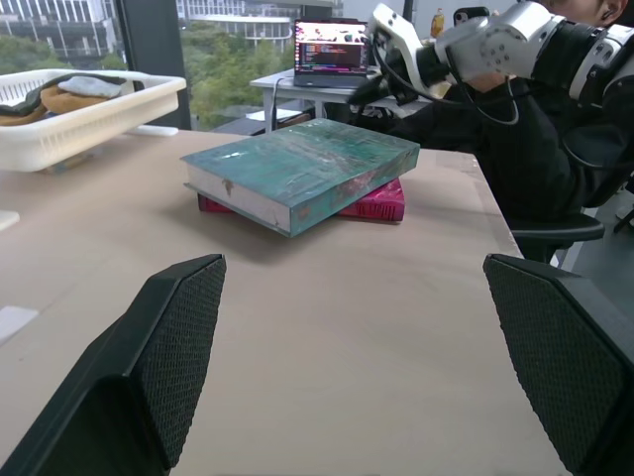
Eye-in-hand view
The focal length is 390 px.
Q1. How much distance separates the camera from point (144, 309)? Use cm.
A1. Around 6.8 cm.

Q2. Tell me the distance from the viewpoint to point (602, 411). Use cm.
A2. 6.1 cm.

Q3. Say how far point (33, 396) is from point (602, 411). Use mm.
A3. About 274 mm apart.

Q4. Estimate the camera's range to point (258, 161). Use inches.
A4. I'd say 16.4 in.

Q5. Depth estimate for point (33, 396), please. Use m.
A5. Roughly 0.224 m from the viewpoint.

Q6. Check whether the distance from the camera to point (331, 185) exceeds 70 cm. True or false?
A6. False.

